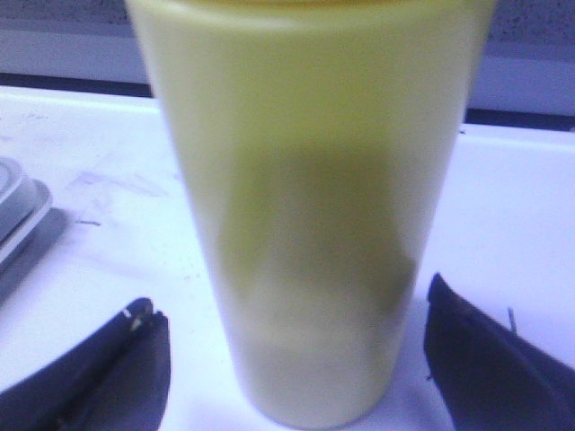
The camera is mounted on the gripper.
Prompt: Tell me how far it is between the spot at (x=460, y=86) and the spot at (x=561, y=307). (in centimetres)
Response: 15.0

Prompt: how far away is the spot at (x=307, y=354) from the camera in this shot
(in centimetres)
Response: 11.9

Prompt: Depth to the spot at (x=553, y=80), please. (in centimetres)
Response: 27.0

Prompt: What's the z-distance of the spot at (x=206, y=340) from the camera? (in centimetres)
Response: 18.3

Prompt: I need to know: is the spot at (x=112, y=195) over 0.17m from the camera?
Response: yes

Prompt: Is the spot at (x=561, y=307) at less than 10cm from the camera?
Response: no

